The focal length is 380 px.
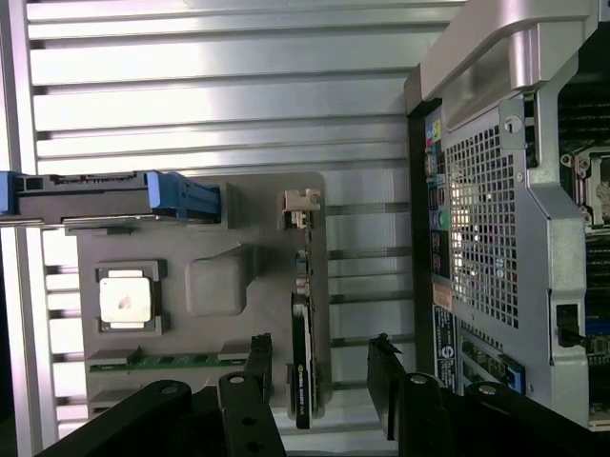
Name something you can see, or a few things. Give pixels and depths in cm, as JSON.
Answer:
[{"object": "gpu", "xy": [302, 324], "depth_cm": 25.5}]

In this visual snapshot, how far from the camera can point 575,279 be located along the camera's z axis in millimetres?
168

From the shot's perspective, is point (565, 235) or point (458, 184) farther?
point (458, 184)

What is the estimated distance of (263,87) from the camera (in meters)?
0.331

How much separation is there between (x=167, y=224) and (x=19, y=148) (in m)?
0.151

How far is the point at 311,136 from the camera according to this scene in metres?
0.333

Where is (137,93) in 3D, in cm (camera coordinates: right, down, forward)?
(-14.8, -12.4, 33.1)

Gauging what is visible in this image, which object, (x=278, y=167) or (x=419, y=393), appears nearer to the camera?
(x=419, y=393)

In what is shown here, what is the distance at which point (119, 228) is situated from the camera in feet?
1.010

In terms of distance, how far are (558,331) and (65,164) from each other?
1.258 feet

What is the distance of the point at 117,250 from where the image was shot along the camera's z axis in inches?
12.77

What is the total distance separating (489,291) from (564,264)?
0.199 ft

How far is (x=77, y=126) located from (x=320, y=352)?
11.67 inches

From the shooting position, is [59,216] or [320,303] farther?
[320,303]

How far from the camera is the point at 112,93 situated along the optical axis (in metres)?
0.331

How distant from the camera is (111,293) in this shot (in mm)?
311

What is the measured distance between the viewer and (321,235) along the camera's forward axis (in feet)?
1.090

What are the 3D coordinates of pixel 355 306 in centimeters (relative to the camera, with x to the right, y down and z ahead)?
(4.7, 6.6, 33.9)
